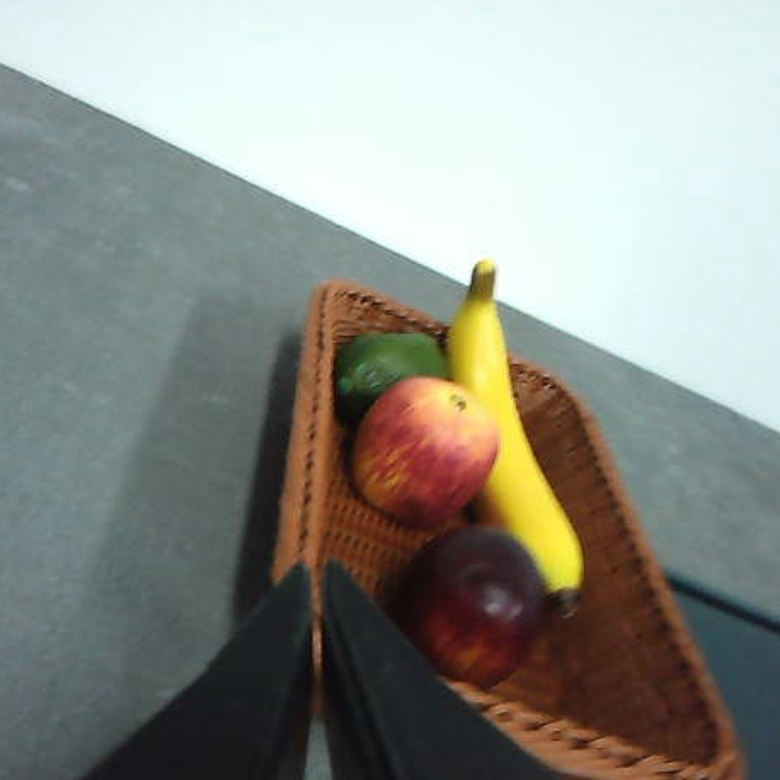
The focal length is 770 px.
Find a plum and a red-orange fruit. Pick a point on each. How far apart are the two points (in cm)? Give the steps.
Plum: pixel (476, 602), depth ≈ 29.8 cm
Red-orange fruit: pixel (423, 448), depth ≈ 36.2 cm
Gap across the image ≈ 5.6 cm
Depth gap = 36.2 - 29.8 = 6.4 cm
Total distance = √(gap across the image² + depth gap²) = √(5.6² + 6.4²) = 8.5 cm
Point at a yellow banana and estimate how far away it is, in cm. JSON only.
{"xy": [510, 453], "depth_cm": 42.0}
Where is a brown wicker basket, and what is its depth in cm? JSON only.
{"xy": [297, 453], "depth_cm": 31.8}
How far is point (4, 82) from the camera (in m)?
0.64
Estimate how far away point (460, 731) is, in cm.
7.6
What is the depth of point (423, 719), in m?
0.08
